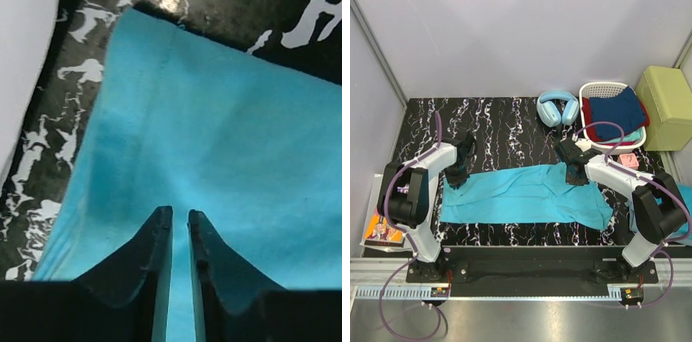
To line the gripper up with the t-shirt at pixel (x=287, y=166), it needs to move 4.0 cm right.
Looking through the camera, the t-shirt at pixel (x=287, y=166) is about 15.2 cm away.
